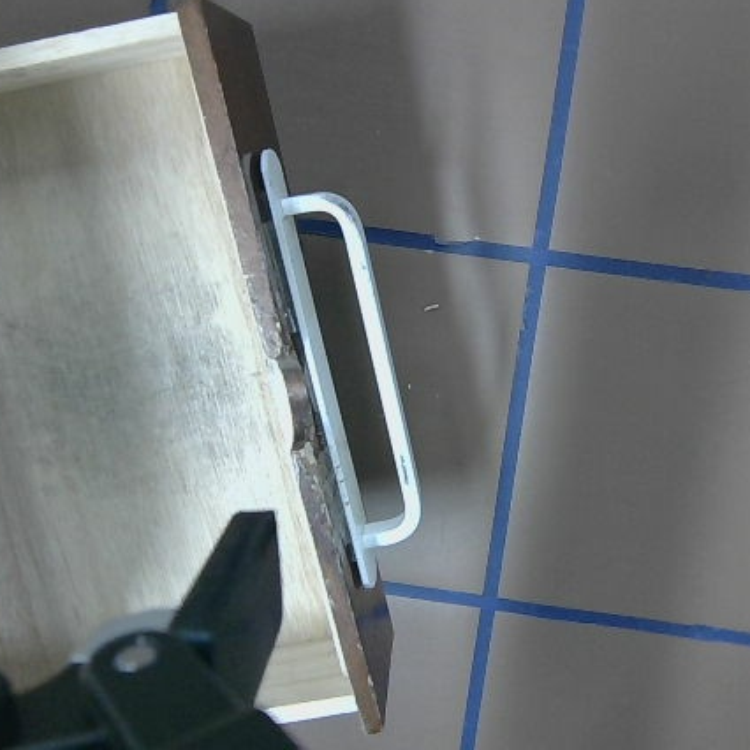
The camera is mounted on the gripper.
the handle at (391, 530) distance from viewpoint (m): 0.378
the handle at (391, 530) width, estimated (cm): 3.6
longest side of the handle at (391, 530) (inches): 6.4
